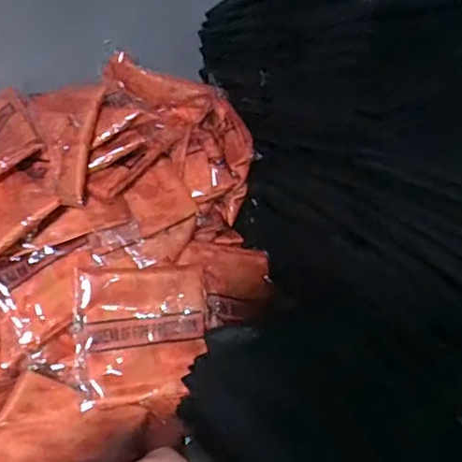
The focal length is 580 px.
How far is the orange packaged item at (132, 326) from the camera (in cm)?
54.8
